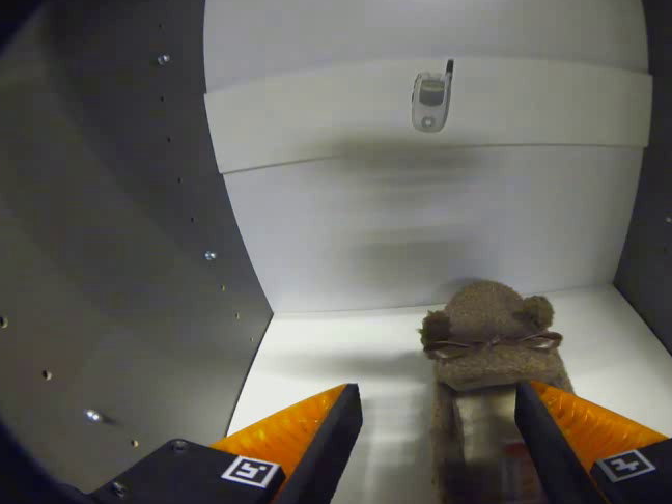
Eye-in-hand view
The open shoe cabinet at pixel (432, 215) is at a depth of 9.5 inches.
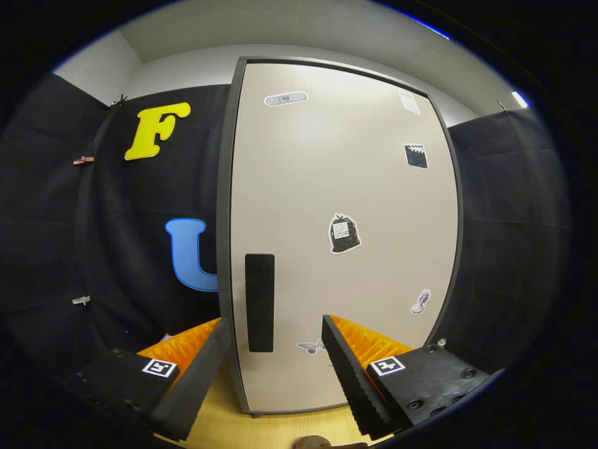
The black cloth booth wall at pixel (136, 250) is at a depth of 22.5 inches.
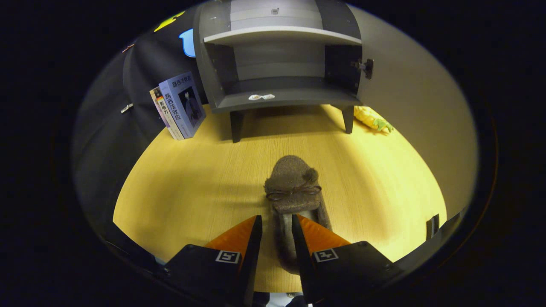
The yellow wooden table at pixel (192, 191) is at a depth of 10.2 inches.
